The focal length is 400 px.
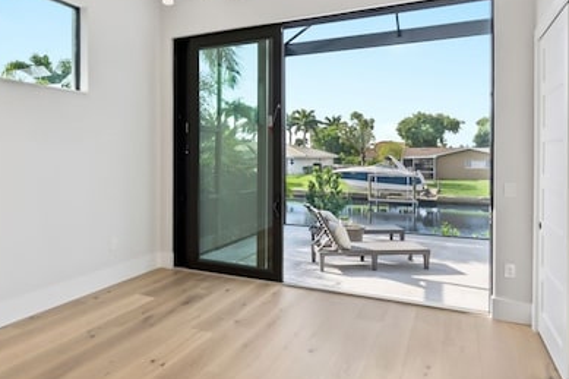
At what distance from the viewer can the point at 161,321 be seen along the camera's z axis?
309cm

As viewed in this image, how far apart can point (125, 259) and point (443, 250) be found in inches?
172

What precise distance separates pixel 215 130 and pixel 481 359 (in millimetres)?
3121

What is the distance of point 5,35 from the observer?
2.90m

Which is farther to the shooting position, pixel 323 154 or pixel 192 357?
pixel 323 154

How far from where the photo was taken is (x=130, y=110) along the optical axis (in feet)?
13.5

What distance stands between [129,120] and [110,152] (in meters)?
0.43

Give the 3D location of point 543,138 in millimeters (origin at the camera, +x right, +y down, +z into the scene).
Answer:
(1748, -355, 2856)

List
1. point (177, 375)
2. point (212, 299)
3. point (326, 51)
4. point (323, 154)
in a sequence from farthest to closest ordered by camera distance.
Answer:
1. point (323, 154)
2. point (326, 51)
3. point (212, 299)
4. point (177, 375)

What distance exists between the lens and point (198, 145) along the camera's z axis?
14.6 feet

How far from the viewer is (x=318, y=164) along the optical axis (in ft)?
24.6

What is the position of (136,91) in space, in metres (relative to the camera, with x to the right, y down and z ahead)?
(-1.59, -1.05, 4.17)

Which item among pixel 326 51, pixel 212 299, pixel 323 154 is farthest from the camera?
pixel 323 154

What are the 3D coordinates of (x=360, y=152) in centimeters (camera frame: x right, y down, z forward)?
(134, -67, 735)

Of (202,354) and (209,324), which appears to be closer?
(202,354)

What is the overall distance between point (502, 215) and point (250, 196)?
2260mm

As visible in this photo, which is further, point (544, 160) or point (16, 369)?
point (544, 160)

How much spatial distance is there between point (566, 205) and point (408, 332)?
52.7 inches

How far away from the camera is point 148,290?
379 cm

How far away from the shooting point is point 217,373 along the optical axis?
7.77 ft

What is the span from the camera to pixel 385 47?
19.9ft

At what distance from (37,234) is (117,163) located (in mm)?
1076

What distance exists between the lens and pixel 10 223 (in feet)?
9.73
